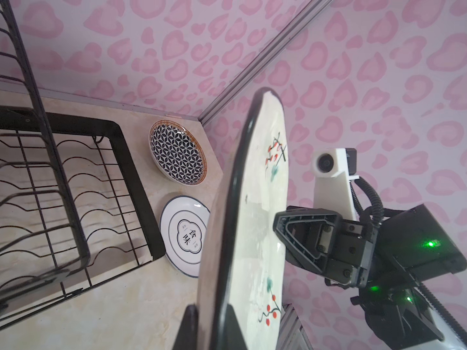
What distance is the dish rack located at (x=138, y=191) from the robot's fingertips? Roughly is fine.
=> 38cm.
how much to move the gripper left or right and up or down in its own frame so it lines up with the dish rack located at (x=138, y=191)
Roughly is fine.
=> 14cm left / 11cm down.
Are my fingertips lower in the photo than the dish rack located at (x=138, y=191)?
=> Yes.
